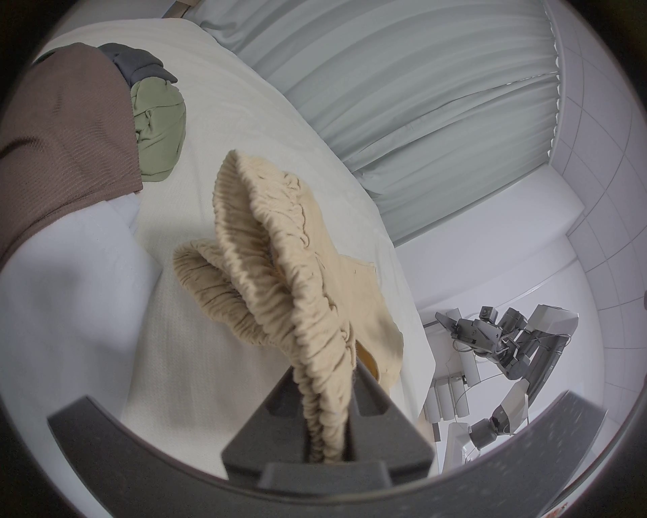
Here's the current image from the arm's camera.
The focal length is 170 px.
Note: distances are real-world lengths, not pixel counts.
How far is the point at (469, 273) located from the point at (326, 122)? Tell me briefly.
approx 2.104 meters
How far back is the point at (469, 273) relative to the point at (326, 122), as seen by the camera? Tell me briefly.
It's 0.739 meters deeper.
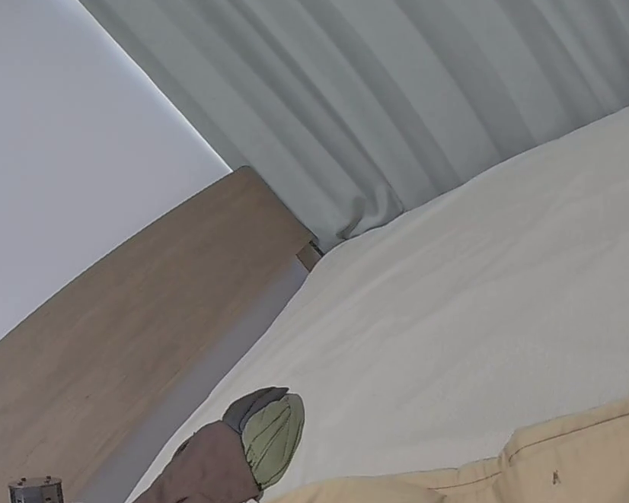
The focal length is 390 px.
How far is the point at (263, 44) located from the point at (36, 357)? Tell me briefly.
approx 1.144 meters
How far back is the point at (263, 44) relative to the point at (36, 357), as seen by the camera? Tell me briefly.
It's 0.440 meters deeper.
